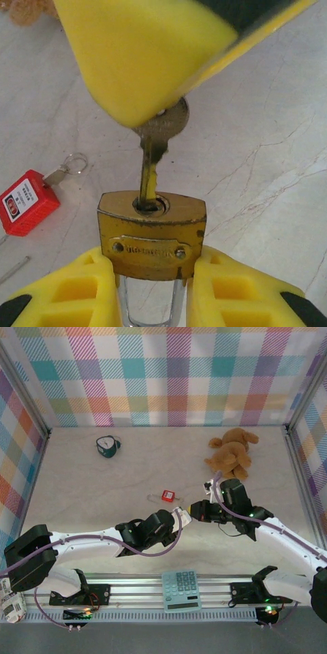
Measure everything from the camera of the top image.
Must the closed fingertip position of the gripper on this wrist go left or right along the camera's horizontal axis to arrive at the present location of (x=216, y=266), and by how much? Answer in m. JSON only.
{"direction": "right", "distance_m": 0.018}

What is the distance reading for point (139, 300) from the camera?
187 mm

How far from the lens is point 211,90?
239 mm

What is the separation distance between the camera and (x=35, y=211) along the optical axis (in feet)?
0.712

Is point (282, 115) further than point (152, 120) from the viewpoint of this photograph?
Yes

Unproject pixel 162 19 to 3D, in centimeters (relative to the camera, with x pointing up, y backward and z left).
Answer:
(1.8, -3.4, 0.0)

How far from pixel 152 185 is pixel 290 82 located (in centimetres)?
19.6

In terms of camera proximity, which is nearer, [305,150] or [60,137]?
[305,150]

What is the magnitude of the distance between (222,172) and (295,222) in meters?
0.061

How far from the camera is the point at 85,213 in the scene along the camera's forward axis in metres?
0.225

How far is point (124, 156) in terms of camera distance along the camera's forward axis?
23.7 centimetres

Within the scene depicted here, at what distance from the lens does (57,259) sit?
0.706ft

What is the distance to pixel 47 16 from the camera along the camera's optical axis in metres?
0.356

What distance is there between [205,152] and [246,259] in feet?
0.276

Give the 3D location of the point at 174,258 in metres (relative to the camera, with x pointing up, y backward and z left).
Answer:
(-0.027, -0.075, -0.003)

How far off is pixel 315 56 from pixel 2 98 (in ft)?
1.093

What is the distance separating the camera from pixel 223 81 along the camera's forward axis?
23.9 cm

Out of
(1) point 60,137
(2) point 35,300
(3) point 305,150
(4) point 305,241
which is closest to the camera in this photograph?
(2) point 35,300

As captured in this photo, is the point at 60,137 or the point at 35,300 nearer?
the point at 35,300

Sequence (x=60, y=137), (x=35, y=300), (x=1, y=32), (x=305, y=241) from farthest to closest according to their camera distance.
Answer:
(x=1, y=32)
(x=60, y=137)
(x=305, y=241)
(x=35, y=300)

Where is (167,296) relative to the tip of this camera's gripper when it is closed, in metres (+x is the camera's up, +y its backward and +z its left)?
(-0.056, -0.091, -0.006)

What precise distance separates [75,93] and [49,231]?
147 millimetres

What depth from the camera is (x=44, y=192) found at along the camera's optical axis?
223 millimetres

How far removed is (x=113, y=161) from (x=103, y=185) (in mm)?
23

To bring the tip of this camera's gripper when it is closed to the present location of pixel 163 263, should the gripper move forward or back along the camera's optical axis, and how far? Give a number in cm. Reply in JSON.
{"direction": "back", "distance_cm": 1.7}

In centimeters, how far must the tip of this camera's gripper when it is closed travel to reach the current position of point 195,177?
12.5

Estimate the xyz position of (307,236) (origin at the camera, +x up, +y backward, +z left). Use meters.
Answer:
(-0.048, -0.176, -0.093)
